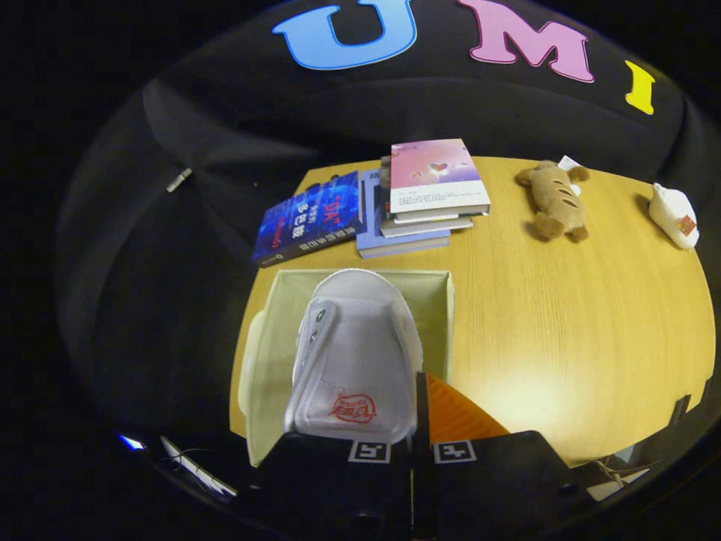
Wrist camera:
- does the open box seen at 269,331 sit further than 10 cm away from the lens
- Yes.
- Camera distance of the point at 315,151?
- Around 67 cm.
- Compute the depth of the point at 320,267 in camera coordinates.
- 49 cm from the camera.
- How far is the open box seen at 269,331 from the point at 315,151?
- ~63 cm
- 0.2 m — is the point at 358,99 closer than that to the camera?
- No.
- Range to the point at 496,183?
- Depth: 47 cm.
